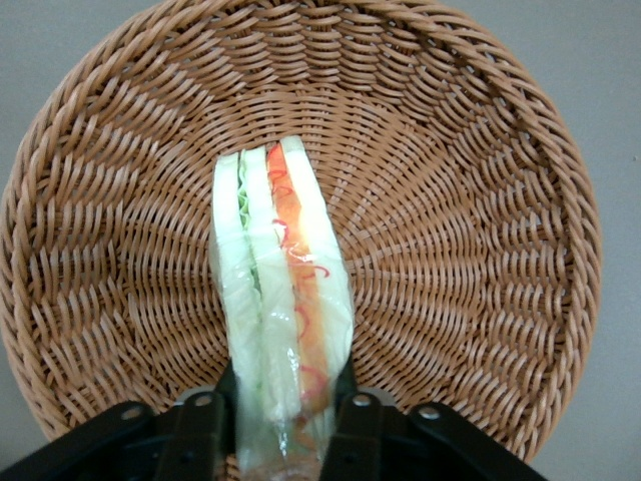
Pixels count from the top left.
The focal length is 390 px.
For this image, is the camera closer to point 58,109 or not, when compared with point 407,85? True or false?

true

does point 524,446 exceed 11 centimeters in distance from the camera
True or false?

true

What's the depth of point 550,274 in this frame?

20.1 centimeters

